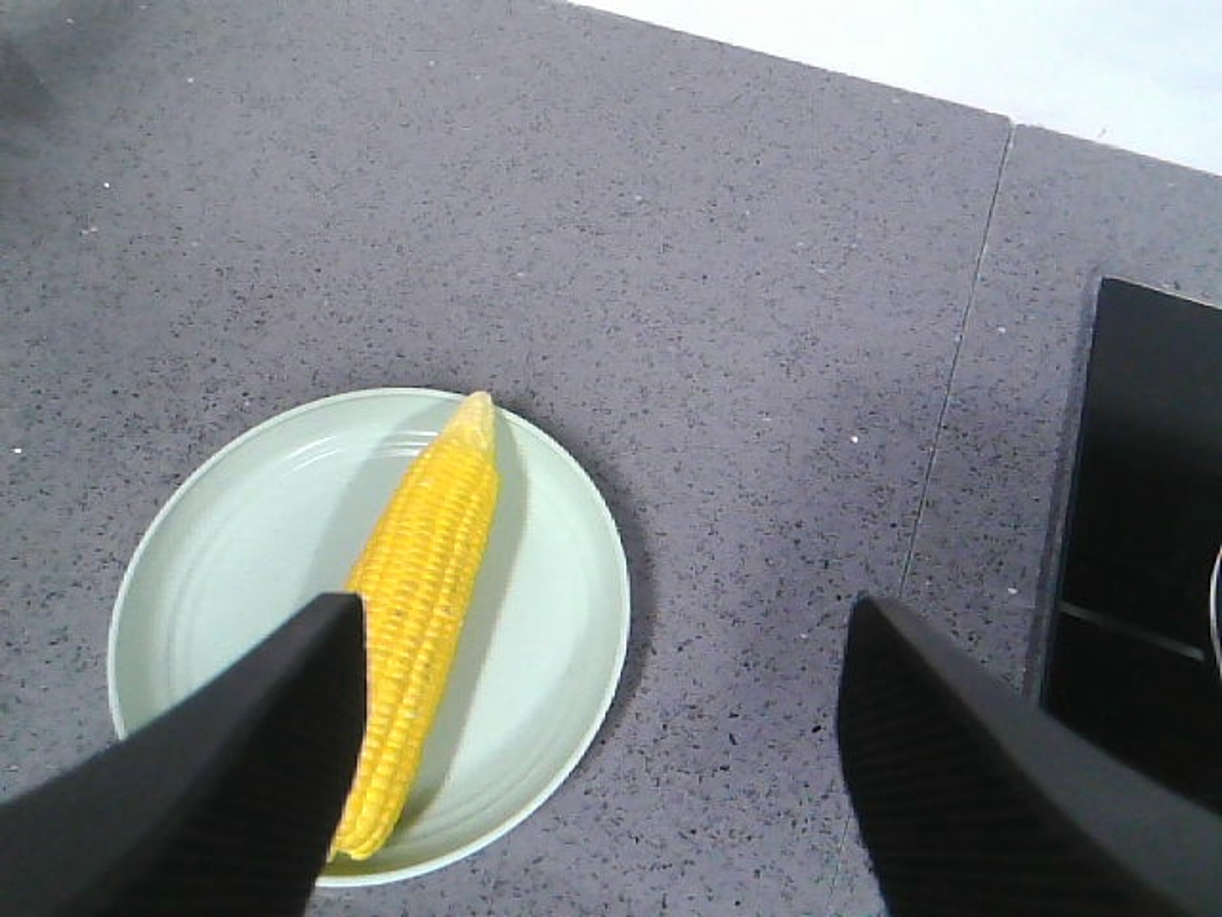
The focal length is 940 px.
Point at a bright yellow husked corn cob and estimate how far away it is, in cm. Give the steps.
Position in the image: (413, 574)
Edges: (336, 851), (462, 401)
Apparent span = √((462 − 336)² + (851 − 401)²) = 467 px
Actual span ≈ 17.4 cm
Depth = focal length × actual span ÷ apparent span = 940 × 17.4 ÷ 467 = 35.0 cm
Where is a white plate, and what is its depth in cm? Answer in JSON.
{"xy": [264, 530], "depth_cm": 39.3}
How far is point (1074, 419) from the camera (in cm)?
45.0
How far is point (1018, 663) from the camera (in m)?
0.386
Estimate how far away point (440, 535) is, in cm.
35.2
